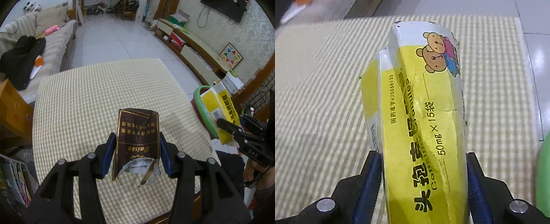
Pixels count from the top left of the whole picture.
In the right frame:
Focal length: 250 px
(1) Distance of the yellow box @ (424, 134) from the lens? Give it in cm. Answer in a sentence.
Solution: The image puts the yellow box @ (424, 134) at a depth of 10.1cm.
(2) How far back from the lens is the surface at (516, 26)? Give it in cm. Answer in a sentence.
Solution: The distance from the camera to the surface at (516, 26) comes out to 39.9cm.
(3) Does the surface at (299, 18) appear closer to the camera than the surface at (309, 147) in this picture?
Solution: no
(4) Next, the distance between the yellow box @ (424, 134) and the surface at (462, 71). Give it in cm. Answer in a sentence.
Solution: distance from the yellow box @ (424, 134) to the surface at (462, 71) is roughly 26.9cm
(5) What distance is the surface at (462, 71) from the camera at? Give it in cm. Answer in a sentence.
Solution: From where the picture was taken, the surface at (462, 71) is about 35.3cm away.
